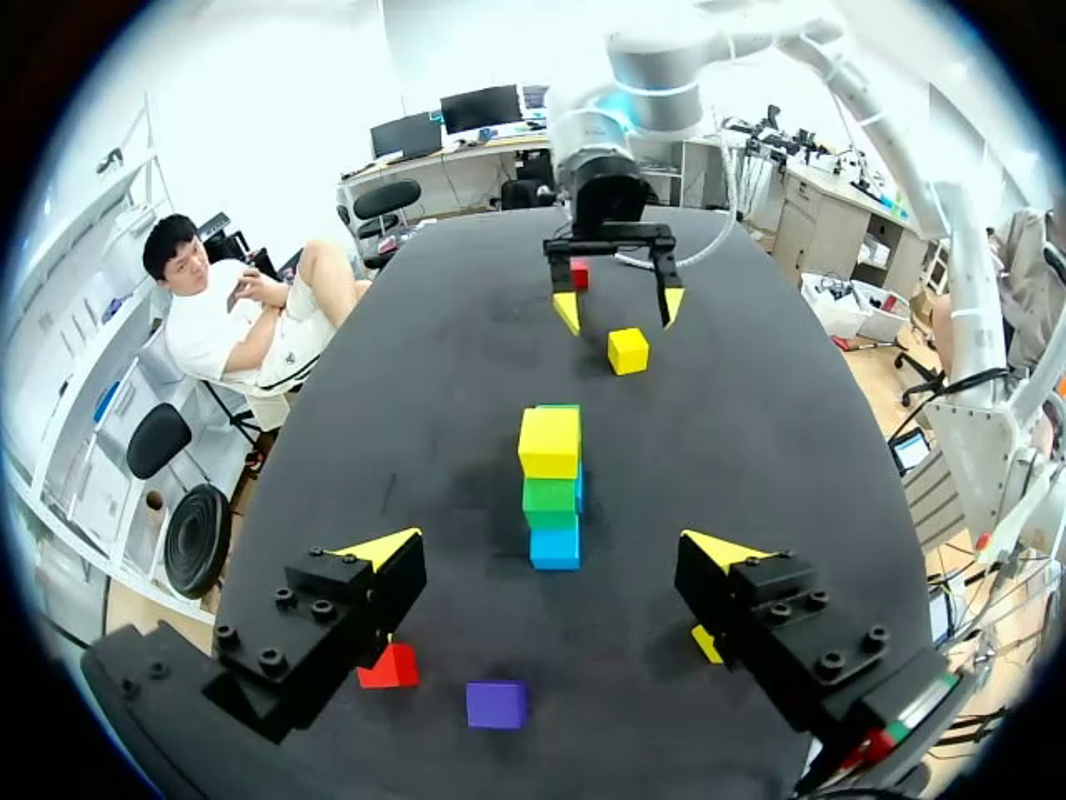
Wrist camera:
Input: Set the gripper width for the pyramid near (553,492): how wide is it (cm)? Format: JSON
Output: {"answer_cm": 3.5}
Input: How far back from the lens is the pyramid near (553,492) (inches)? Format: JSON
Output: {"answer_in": 7.8}
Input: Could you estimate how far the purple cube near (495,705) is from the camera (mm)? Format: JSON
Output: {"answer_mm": 144}
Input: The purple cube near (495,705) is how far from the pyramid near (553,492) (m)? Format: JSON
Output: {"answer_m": 0.136}
